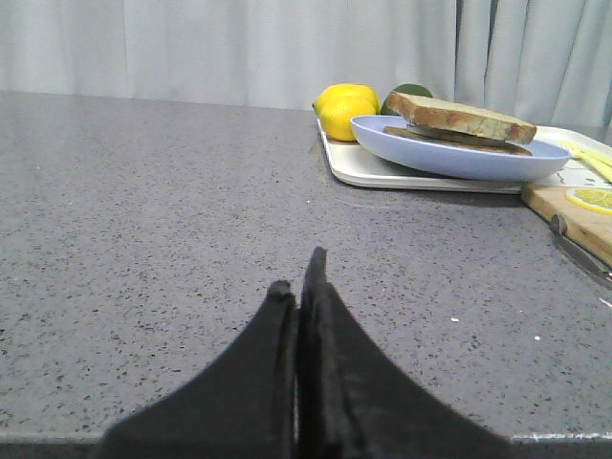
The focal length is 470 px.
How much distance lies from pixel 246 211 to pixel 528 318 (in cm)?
21.7

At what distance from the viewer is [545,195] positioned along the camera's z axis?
0.419 metres

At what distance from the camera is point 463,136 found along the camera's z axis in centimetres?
47.5

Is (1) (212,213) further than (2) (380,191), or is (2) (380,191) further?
(2) (380,191)

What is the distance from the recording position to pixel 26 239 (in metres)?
0.317

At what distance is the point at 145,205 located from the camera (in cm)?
38.1

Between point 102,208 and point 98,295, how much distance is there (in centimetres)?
12.3

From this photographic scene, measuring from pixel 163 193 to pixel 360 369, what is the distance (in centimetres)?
35.7

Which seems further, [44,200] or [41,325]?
[44,200]

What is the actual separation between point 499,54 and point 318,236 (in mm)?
574

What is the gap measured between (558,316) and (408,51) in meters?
0.569

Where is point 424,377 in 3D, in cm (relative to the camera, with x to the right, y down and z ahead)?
(5.6, 8.0, 22.5)

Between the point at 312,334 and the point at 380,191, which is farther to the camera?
the point at 380,191

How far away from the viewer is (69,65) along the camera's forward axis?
2.364 ft

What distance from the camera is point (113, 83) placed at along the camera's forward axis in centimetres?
73.5

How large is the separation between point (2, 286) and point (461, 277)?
0.277m

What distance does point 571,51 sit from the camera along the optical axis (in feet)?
2.518

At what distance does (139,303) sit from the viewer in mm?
261

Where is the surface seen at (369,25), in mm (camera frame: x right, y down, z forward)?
(97, -283, 730)

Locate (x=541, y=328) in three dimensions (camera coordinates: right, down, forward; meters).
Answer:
(0.132, 0.068, 0.267)

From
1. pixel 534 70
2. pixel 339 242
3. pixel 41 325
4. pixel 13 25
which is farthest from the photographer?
pixel 534 70

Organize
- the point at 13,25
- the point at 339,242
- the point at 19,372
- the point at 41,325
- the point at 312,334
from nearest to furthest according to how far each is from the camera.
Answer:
the point at 312,334
the point at 19,372
the point at 41,325
the point at 339,242
the point at 13,25

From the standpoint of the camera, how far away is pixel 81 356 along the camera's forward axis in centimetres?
22.1
